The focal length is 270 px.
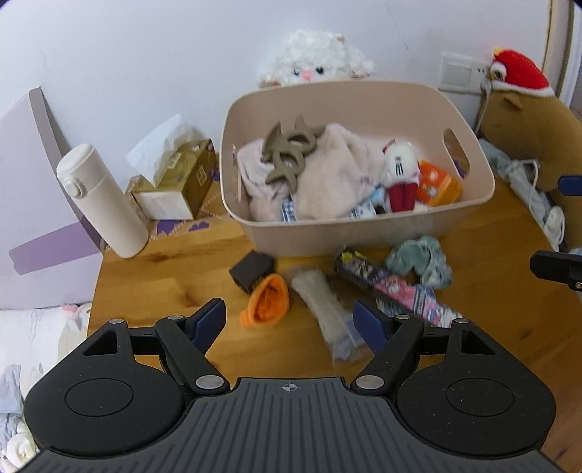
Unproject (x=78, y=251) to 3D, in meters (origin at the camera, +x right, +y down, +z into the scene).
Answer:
(-0.489, 0.031, 0.500)

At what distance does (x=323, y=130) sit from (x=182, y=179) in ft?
0.713

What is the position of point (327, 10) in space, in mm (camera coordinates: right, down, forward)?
(67, -377, 326)

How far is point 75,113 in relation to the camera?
1.220 feet

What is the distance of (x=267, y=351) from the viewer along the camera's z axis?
275 millimetres

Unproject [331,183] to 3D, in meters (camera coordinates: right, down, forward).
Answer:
(0.040, -0.050, 0.241)

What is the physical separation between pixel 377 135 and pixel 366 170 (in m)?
0.172

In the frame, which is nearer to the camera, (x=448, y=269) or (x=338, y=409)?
(x=338, y=409)

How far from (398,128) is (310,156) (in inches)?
7.90

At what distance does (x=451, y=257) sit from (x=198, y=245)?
13.84 inches

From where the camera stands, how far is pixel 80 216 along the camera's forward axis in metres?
0.457

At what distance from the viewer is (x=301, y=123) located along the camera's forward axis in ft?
0.927

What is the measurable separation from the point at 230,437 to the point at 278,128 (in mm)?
280

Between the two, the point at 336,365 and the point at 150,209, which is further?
the point at 150,209

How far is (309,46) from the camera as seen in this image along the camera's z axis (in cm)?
31.1

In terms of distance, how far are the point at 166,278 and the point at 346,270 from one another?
9.48 inches

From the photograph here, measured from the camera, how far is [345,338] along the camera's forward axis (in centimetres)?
25.7

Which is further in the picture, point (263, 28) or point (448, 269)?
point (263, 28)

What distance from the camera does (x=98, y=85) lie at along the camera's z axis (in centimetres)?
34.8

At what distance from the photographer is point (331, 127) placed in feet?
0.897

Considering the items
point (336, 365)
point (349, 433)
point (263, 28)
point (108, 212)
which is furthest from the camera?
point (263, 28)

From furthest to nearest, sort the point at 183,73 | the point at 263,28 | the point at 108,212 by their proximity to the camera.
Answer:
the point at 183,73 → the point at 263,28 → the point at 108,212

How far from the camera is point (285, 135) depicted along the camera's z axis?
0.282 m
